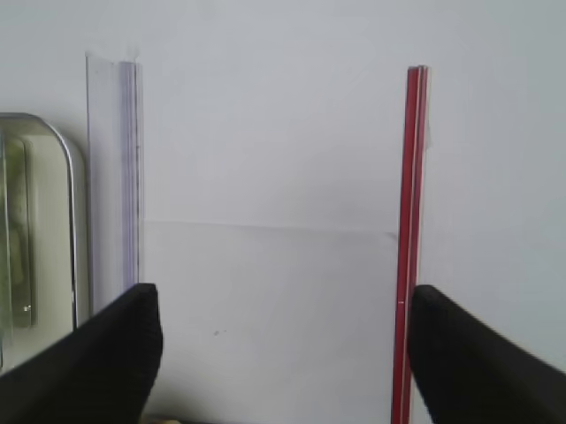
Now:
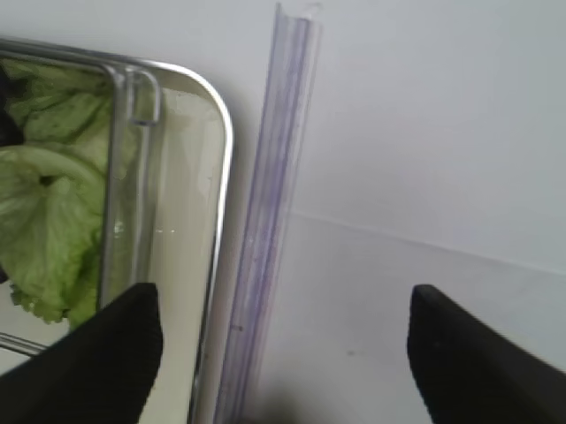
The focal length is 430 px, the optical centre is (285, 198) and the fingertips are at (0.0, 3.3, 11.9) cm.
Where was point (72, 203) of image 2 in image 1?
out of view
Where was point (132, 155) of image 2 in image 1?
out of view
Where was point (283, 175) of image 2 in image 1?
[132, 189]
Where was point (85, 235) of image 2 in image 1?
out of view
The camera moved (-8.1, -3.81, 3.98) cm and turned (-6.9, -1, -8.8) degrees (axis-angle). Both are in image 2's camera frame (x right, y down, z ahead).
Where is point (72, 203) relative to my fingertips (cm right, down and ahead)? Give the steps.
Match in image 1: out of view, so can't triangulate
Depth by eye ≈ 20.3 cm
Right of the camera ≈ -9.9 cm
Down from the camera ≈ 0.2 cm
Offset = (right, down, depth) - fingertips = (-9.9, 0.2, 20.3) - (0.0, 3.3, 11.9) = (-9.9, -3.1, 8.4) cm
Between the fingers? no
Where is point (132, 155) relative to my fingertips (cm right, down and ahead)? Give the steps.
Match in image 1: out of view, so can't triangulate
Depth by eye ≈ 18.9 cm
Right of the camera = (x - centre x) × depth / focal length = (132 - 285) × 18.9 / 430 = -6.7 cm
Down from the camera = (y - centre y) × depth / focal length = (155 - 198) × 18.9 / 430 = -1.9 cm
Offset = (right, down, depth) - fingertips = (-6.7, -1.9, 18.9) - (0.0, 3.3, 11.9) = (-6.7, -5.2, 7.0) cm
Between the fingers? no
